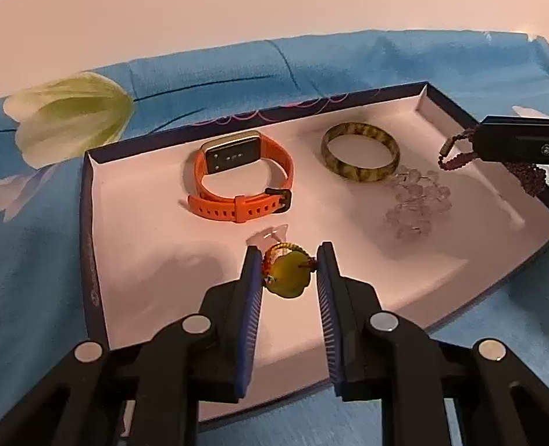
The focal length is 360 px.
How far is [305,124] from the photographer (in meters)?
0.27

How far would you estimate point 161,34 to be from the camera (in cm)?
27.1

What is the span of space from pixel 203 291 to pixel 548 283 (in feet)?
0.73

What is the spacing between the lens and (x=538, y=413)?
0.05 m

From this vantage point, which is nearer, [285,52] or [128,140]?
[128,140]

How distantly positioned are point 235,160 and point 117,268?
0.11 metres

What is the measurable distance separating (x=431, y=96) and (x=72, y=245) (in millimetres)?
316

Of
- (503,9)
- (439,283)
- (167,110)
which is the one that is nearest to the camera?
(439,283)

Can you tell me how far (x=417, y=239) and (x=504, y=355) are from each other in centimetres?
15.6

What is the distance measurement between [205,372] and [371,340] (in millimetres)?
39

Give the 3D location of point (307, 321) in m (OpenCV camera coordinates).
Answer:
(0.017, 0.052, 0.183)

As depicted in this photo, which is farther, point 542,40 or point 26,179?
point 542,40

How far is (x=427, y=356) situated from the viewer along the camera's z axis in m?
0.07

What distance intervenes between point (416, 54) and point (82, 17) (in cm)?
35.0

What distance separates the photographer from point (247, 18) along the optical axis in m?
0.29

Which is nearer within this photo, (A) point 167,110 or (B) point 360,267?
(B) point 360,267

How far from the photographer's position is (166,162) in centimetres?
24.5

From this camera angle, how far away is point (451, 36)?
0.36m

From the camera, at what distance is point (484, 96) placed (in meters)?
0.34

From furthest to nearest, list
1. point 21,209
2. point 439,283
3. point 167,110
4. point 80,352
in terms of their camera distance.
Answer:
point 167,110 > point 21,209 > point 439,283 > point 80,352

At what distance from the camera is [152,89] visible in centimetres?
28.5

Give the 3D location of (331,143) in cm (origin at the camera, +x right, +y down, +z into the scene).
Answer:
(4.5, -6.2, 27.4)

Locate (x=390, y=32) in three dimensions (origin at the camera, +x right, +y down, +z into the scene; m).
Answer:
(0.129, -0.207, 0.340)
